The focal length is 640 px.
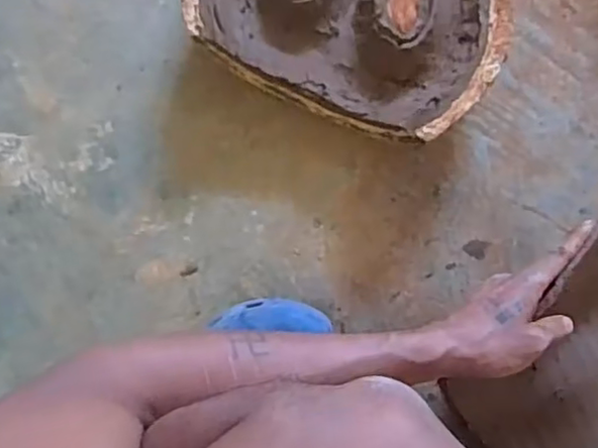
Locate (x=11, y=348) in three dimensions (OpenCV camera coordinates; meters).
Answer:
(-0.270, 0.122, 0.642)

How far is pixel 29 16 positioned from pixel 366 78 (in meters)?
0.318

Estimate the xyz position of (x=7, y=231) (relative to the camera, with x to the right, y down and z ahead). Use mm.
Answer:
(-271, 12, 653)

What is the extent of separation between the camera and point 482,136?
0.637 m

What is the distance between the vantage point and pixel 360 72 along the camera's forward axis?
0.603 metres

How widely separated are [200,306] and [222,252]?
0.056 m

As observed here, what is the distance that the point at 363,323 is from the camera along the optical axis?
635 mm

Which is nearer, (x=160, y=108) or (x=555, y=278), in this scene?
(x=555, y=278)

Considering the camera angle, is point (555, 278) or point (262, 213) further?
point (262, 213)

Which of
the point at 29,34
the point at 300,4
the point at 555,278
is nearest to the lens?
the point at 555,278

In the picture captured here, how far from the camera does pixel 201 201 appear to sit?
2.129 feet

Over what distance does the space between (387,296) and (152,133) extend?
10.79 inches

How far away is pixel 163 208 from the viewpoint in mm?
648

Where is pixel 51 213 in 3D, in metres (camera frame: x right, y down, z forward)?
(-0.231, -0.006, 0.651)

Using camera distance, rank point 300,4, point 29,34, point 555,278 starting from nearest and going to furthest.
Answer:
point 555,278 → point 300,4 → point 29,34

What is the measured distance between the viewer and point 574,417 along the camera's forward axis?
1.789 ft

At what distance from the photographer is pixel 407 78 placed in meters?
0.592

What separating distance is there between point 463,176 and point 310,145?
15.3 centimetres

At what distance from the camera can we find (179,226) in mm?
648

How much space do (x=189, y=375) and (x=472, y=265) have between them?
0.341 meters

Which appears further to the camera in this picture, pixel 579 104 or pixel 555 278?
pixel 579 104

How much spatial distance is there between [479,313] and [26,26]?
0.493 metres

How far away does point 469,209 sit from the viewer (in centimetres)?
63.3
